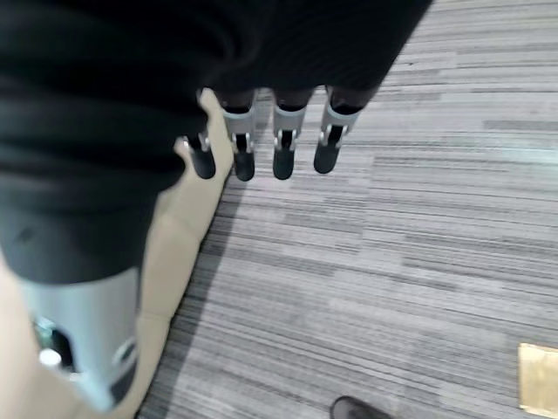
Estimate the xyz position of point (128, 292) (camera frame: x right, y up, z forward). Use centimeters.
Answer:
(-3.5, -1.8, 7.1)

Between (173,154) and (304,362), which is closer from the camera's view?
(173,154)

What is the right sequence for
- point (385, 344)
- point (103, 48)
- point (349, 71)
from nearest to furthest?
1. point (103, 48)
2. point (349, 71)
3. point (385, 344)

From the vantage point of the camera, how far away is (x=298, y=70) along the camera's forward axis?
7.3 cm

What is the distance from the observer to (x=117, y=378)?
0.078 meters

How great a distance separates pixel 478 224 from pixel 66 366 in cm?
68.0

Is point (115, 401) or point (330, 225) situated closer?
point (115, 401)

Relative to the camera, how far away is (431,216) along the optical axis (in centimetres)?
58.4

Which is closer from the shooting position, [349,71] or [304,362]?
[349,71]

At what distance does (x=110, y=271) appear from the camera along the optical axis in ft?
0.212

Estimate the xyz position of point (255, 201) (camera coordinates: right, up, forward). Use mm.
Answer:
(-27, 58, 739)

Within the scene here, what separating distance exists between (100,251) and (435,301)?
59.8cm

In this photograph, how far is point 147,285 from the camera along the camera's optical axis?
56.5cm

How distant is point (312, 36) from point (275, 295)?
1.914ft

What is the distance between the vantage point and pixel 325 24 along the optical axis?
61mm

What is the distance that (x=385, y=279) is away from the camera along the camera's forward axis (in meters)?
0.559

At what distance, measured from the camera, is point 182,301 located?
2.192ft

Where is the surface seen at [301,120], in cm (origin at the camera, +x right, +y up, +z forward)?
(1.9, 5.4, 14.7)

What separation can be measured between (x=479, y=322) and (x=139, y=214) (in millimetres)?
617

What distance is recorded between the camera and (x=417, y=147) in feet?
2.181

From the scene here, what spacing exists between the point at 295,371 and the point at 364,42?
1.910 ft

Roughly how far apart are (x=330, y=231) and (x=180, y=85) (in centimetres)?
60.4

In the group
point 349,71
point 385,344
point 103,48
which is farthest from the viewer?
point 385,344
